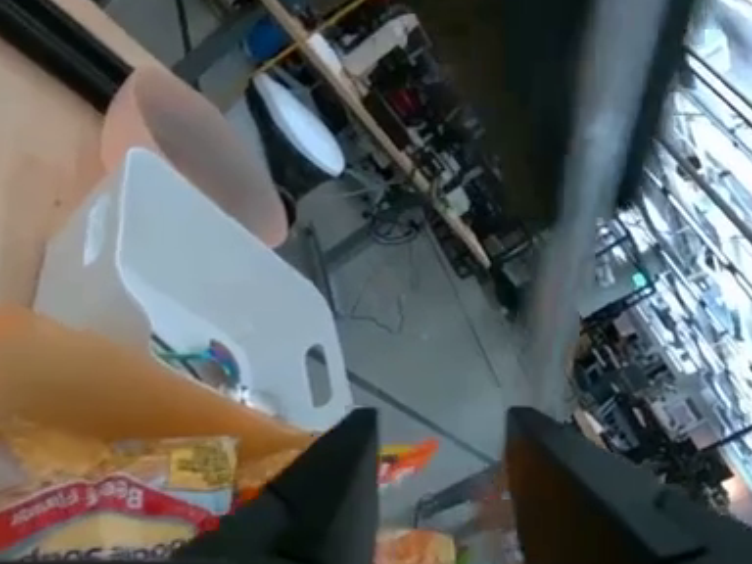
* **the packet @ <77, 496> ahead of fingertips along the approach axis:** 11 cm
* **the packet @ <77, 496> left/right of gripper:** left
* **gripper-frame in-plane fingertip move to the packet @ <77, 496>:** left 13 cm and down 9 cm
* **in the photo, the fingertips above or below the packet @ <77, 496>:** above
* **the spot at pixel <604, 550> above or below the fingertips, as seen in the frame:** below
